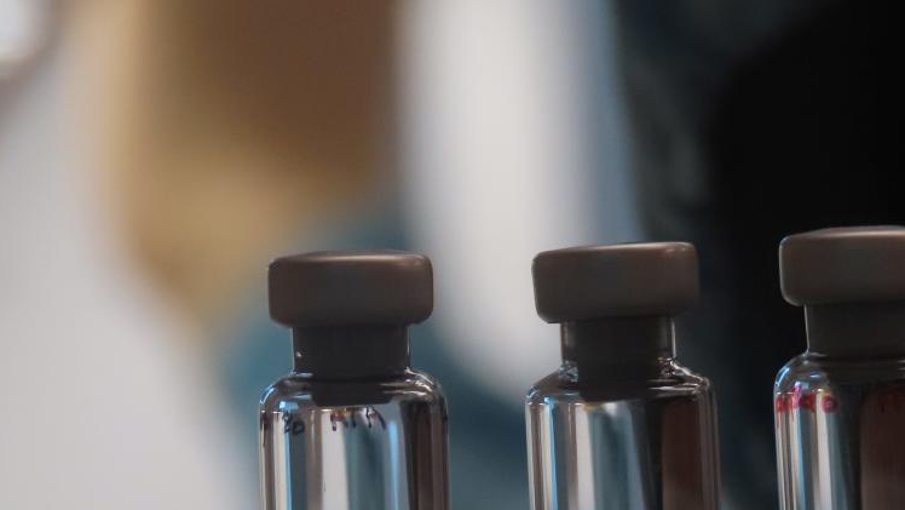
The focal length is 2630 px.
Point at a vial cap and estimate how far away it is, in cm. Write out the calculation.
Location: (615, 281)
Edge pixels: (534, 287), (699, 275)
Size in the image = sqrt((699 - 534)^2 + (287 - 275)^2) = 165 px
Actual size: about 1.4 cm
Depth = focal length * actual size / size in the image = 2630 * 1.4 / 165 = 22.3 cm
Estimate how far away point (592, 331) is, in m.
0.223
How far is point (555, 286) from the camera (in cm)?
21.7
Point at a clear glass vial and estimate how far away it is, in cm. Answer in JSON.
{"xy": [874, 462], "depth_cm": 22.9}
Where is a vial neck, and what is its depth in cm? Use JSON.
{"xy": [864, 330], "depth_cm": 22.3}
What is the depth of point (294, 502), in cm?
23.0
